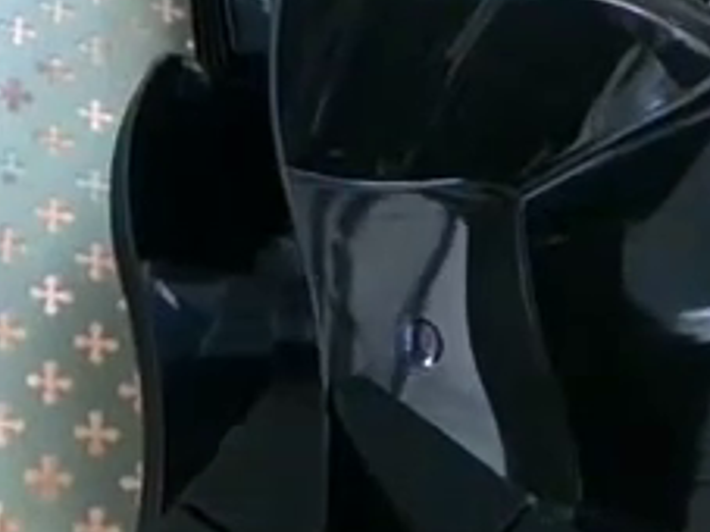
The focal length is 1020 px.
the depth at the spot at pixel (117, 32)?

around 20.0 centimetres

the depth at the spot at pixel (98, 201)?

around 18.1 centimetres

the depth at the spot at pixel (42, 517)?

around 15.0 centimetres

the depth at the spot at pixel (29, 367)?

around 15.9 centimetres

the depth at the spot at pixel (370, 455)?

around 8.5 centimetres

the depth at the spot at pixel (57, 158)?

around 18.0 centimetres

